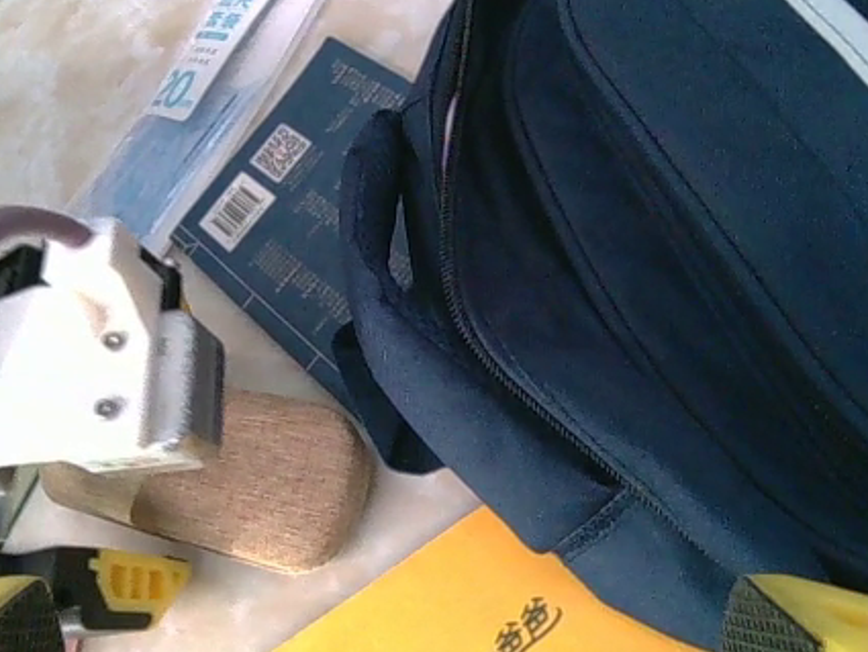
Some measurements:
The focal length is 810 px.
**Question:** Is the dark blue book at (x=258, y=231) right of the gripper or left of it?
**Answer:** Left, judging by the image.

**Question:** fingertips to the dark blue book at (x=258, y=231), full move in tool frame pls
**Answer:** The gripper should go 5.9 cm to the left, 5.4 cm down and 28.0 cm forward.

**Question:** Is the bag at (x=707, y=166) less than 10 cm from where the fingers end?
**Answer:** no

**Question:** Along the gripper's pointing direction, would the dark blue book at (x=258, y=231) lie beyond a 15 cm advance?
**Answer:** yes

